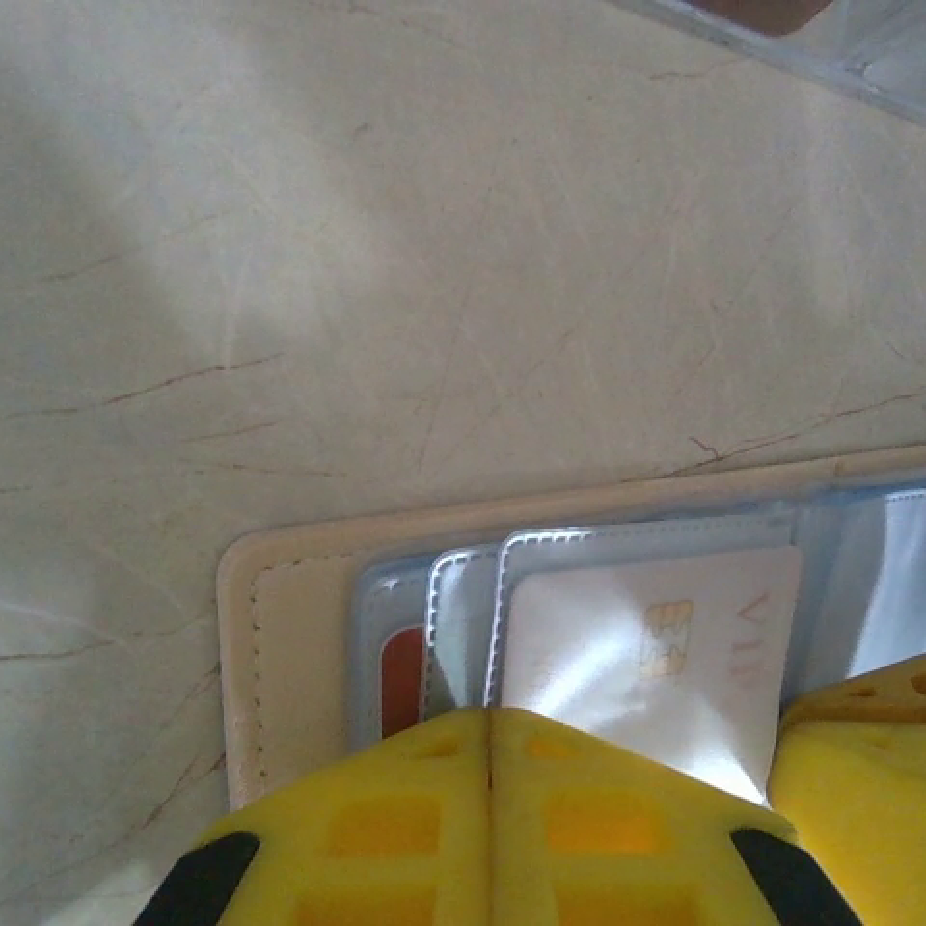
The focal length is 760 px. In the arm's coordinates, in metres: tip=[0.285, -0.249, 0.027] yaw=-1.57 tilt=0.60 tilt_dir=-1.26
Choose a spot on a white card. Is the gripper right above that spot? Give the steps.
White card: at (649, 647)
Where the gripper would land: (447, 711)
Error right in the picture ≈ 0.030 m
Error up in the picture ≈ 0.003 m
Picture right, in the arm's axes = (cos(yaw), sin(yaw)) = (cos(-1.57), sin(-1.57)) = (0.001, -1.000)
Picture up, in the arm's axes = (-sin(yaw), cos(yaw)) = (1.000, 0.001)
Move = error right × picture right + error up × picture up = 0.030 × (0.001, -1.000) + 0.003 × (1.000, 0.001) = (0.003, -0.030) m
Target = tip + move = (0.285, -0.249) + (0.003, -0.030) = (0.288, -0.279) m
Length of the move = √(0.003² + (-0.030)²) = 0.030 m
Lined up (within 0.02 m)? 0.030 ≥ 0.02, so no
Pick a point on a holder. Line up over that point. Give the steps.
Holder: at (292, 618)
Where the gripper would land: (447, 711)
Error right in the picture ≈ -0.020 m
Error up in the picture ≈ 0.019 m
Picture right, in the arm's axes = (cos(yaw), sin(yaw)) = (cos(-1.57), sin(-1.57)) = (0.001, -1.000)
Picture up, in the arm's axes = (-sin(yaw), cos(yaw)) = (1.000, 0.001)
Move = error right × picture right + error up × picture up = -0.020 × (0.001, -1.000) + 0.019 × (1.000, 0.001) = (0.019, 0.020) m
Target = tip + move = (0.285, -0.249) + (0.019, 0.020) = (0.304, -0.229) m
Length of the move = √(0.019² + 0.020²) = 0.028 m
Lined up before moving (within 0.02 m)? 0.028 ≥ 0.02, so no
